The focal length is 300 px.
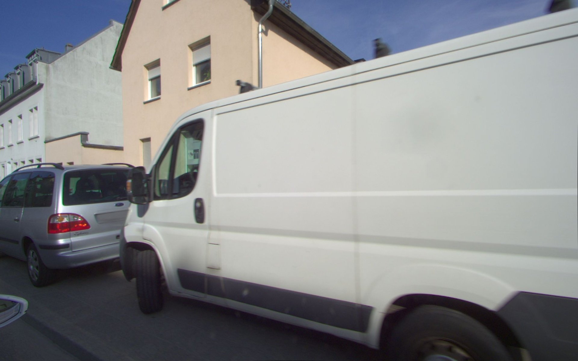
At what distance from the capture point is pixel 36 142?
770 inches

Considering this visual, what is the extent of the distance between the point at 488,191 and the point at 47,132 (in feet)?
77.3

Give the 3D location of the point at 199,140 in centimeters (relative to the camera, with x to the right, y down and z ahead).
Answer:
(-78, -39, 259)

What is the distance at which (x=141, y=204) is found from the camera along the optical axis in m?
2.98

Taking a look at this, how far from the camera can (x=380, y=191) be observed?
5.95ft

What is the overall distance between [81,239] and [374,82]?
13.9ft

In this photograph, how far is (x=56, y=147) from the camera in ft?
57.2

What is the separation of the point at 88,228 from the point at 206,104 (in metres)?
3.11

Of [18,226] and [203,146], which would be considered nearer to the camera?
[203,146]

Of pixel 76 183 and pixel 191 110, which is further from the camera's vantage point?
pixel 76 183

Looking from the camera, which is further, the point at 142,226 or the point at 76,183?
the point at 76,183

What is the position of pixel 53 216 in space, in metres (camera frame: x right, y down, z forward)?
(-3.15, 0.39, 3.95)

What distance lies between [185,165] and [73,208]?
8.36 ft

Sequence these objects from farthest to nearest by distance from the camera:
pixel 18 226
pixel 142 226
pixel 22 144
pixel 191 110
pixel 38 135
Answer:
pixel 22 144 → pixel 38 135 → pixel 18 226 → pixel 142 226 → pixel 191 110

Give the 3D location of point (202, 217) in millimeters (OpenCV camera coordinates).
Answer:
(-773, 270, 2615)

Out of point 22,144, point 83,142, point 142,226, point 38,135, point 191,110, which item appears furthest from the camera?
point 22,144

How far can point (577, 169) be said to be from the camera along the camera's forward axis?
1334mm

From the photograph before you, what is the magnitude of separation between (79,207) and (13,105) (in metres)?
27.1

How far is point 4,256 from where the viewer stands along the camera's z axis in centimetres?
604

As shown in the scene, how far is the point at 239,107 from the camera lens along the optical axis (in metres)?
2.46

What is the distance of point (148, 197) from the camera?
3078 mm

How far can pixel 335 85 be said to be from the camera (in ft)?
6.52

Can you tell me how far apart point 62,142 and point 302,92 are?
1979 cm
